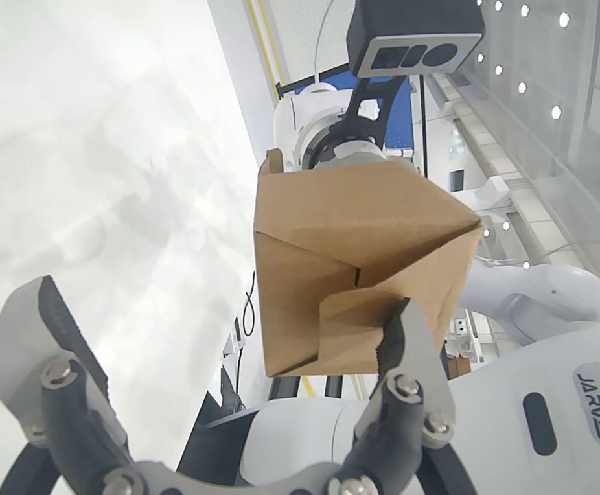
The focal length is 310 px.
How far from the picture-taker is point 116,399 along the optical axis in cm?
26.8

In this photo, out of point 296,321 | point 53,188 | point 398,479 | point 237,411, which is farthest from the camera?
point 237,411

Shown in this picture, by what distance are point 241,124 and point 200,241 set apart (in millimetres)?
307

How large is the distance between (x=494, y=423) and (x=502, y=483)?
64mm

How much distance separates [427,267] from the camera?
0.123 metres

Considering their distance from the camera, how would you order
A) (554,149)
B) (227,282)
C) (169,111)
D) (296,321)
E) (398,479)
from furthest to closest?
1. (554,149)
2. (227,282)
3. (169,111)
4. (296,321)
5. (398,479)

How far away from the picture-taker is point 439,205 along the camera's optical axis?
0.428ft

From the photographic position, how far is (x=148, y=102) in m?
0.376

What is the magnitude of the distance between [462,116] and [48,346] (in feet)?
24.474

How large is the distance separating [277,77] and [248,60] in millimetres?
515

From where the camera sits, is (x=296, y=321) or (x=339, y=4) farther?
(x=339, y=4)

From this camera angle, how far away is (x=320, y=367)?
152 millimetres

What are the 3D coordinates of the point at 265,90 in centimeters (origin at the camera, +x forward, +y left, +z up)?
(276.3, 29.2, 132.9)

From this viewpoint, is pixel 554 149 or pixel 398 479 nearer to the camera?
pixel 398 479

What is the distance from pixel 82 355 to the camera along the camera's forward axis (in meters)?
0.076

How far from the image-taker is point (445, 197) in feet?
0.449

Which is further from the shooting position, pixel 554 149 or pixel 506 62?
pixel 506 62

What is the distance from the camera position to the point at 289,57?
110.68 inches

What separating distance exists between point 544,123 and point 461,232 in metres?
6.650

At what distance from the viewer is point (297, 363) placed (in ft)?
0.499

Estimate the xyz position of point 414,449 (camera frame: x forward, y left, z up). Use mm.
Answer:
(68, -26, -45)

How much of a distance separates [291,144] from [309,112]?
34 millimetres

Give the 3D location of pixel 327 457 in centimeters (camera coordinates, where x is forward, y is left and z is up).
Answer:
(44.7, -4.6, -31.7)
